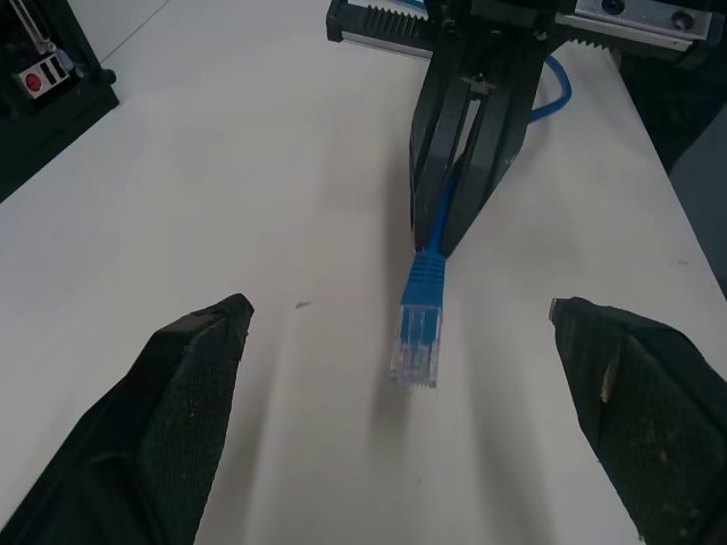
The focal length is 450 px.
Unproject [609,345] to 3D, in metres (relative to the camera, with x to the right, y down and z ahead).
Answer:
(0.044, 0.013, 0.079)

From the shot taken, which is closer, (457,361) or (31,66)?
(457,361)

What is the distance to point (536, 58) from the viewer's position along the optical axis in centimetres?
13.5

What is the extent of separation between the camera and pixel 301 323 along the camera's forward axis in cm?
18.3

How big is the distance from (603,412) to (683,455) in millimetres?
19

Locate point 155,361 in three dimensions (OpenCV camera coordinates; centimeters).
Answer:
(-3.3, 1.4, 7.0)

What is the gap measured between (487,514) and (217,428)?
0.318 ft

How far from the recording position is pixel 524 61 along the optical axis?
0.441ft

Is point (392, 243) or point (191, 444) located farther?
point (392, 243)

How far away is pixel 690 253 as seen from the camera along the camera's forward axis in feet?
0.643

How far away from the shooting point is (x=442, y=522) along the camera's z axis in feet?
0.447

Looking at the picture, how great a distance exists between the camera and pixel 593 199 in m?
0.218

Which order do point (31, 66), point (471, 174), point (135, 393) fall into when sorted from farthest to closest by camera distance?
point (31, 66) > point (471, 174) > point (135, 393)

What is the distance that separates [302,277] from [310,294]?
10 mm

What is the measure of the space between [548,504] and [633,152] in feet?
0.629

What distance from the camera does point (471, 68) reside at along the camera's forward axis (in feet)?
0.441

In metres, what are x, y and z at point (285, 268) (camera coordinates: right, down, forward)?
(-0.035, -0.003, 0.202)

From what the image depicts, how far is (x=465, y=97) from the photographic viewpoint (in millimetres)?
133

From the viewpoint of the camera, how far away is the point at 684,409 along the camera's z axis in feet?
0.202

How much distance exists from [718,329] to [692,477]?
0.481 feet

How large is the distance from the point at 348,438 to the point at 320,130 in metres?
0.181

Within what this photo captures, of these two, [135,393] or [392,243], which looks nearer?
[135,393]

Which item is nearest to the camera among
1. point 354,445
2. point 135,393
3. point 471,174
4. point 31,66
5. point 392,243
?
point 135,393
